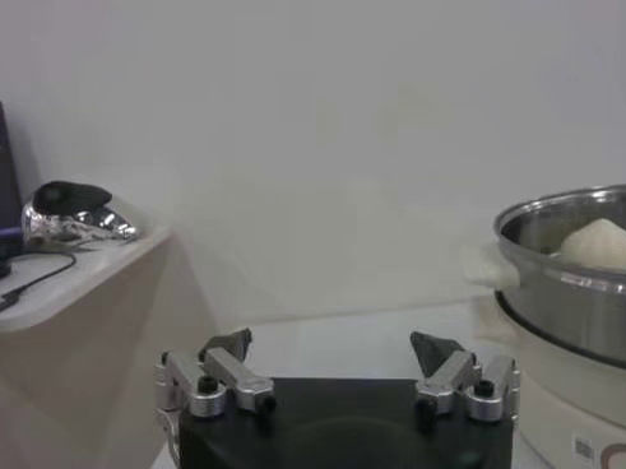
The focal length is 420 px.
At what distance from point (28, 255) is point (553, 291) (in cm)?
71.0

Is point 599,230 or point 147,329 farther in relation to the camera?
point 147,329

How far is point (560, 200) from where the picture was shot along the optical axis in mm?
473

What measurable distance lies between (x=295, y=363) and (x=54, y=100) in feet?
1.919

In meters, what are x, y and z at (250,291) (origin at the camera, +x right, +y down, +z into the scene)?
(-0.112, 0.102, 0.756)

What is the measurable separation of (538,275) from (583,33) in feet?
1.599

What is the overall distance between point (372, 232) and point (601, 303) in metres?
0.437

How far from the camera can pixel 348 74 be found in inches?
25.74

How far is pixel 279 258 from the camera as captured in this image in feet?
2.415

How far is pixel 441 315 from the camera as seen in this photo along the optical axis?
0.704m

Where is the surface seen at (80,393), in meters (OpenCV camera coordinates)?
(-0.468, 0.319, 0.839)

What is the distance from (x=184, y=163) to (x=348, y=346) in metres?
0.403

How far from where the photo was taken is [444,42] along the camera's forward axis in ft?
2.076

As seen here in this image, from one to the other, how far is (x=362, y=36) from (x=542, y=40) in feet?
0.876

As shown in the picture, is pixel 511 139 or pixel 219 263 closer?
pixel 511 139

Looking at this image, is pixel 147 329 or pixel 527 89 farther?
pixel 147 329

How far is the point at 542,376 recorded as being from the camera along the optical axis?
13.73 inches

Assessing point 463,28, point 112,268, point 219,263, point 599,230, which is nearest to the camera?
point 599,230

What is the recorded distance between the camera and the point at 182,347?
79.7cm

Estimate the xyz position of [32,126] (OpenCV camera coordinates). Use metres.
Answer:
(-0.476, -0.182, 0.714)

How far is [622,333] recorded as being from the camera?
0.283m

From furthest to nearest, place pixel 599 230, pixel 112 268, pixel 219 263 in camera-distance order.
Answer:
pixel 219 263, pixel 112 268, pixel 599 230

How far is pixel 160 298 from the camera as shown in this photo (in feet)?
2.538
